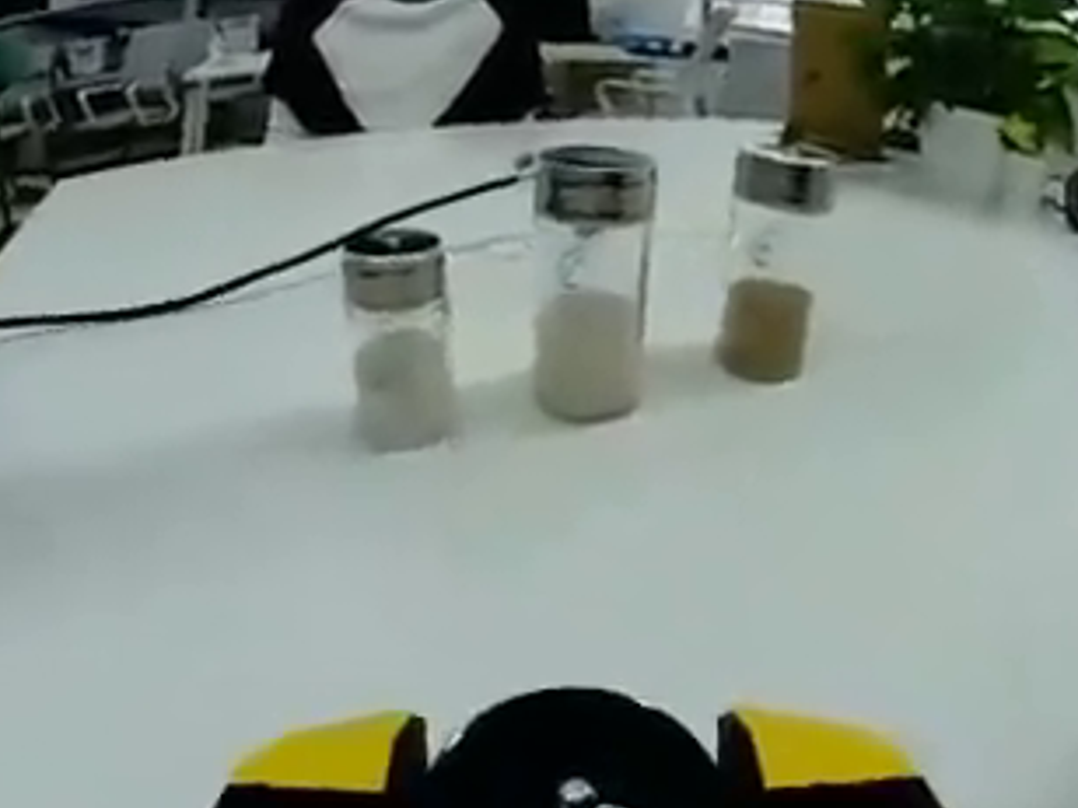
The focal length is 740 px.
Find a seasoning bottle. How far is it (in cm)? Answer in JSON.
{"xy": [593, 190], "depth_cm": 30.3}
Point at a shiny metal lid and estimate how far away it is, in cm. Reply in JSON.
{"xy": [778, 176], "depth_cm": 35.4}
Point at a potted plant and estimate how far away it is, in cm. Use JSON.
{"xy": [995, 43], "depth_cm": 77.2}
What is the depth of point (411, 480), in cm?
30.8
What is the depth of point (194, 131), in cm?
273.4
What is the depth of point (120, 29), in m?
3.566
